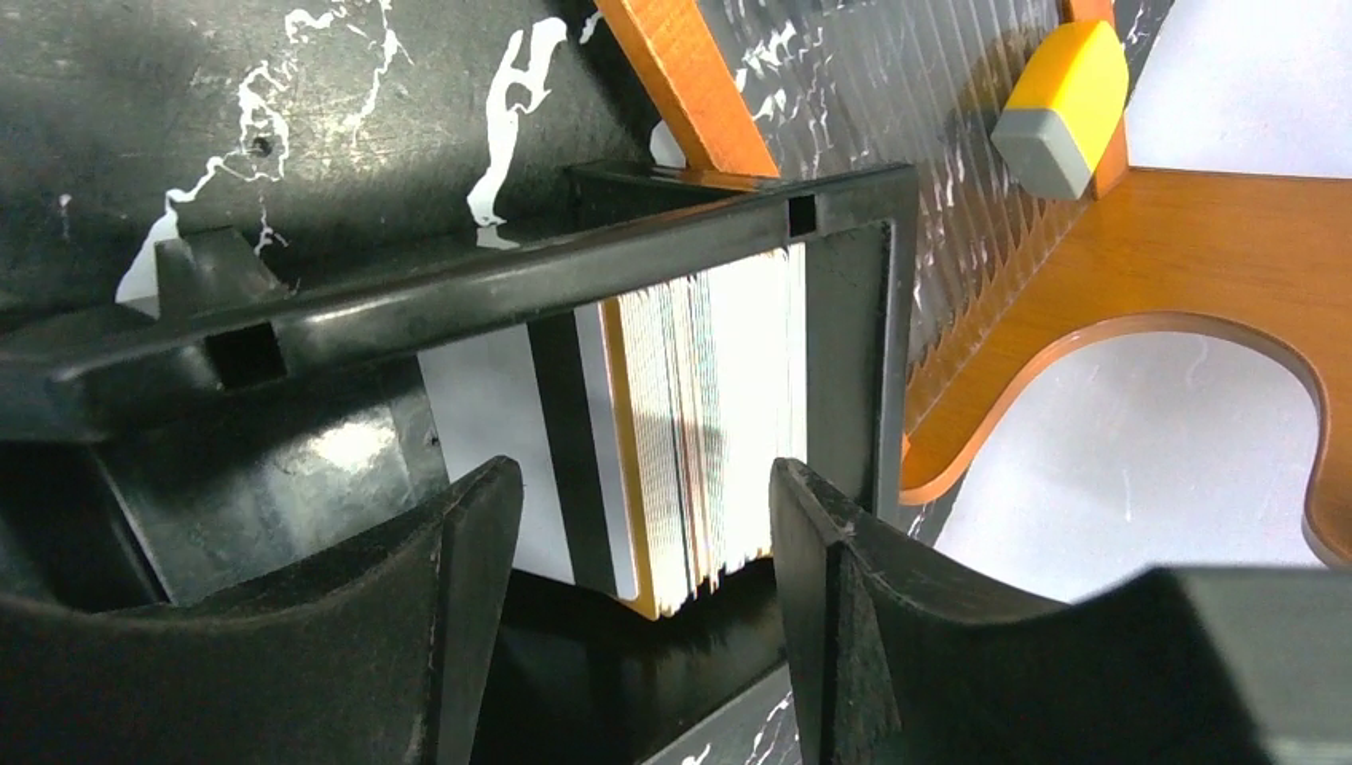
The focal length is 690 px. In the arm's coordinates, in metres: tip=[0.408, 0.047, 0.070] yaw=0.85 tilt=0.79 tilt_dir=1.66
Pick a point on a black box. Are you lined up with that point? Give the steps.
Black box: at (479, 271)
Spot straight below the gripper: (640, 471)
Error right in the picture ≈ -0.039 m
Error up in the picture ≈ 0.049 m
Picture right, in the arm's axes = (cos(yaw), sin(yaw)) = (cos(0.85), sin(0.85)) = (0.660, 0.751)
Picture up, in the arm's axes = (-sin(yaw), cos(yaw)) = (-0.751, 0.660)
Move = error right × picture right + error up × picture up = -0.039 × (0.660, 0.751) + 0.049 × (-0.751, 0.660) = (-0.063, 0.003) m
Goal = tip + move = (0.408, 0.047) + (-0.063, 0.003) = (0.345, 0.050) m
Length of the move = √((-0.063)² + 0.003²) = 0.063 m
Lined up (within 0.02 m)? 0.063 ≥ 0.02, so no
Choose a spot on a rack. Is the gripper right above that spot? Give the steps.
Rack: at (1148, 239)
Spot straight below the gripper: (640, 471)
Error right in the picture ≈ 0.251 m
Error up in the picture ≈ 0.032 m
Picture right, in the arm's axes = (cos(yaw), sin(yaw)) = (cos(0.85), sin(0.85)) = (0.660, 0.751)
Picture up, in the arm's axes = (-sin(yaw), cos(yaw)) = (-0.751, 0.660)
Move = error right × picture right + error up × picture up = 0.251 × (0.660, 0.751) + 0.032 × (-0.751, 0.660) = (0.142, 0.210) m
Goal = tip + move = (0.408, 0.047) + (0.142, 0.210) = (0.550, 0.257) m
Length of the move = √(0.142² + 0.210²) = 0.254 m
Lined up (within 0.02 m)? 0.254 ≥ 0.02, so no
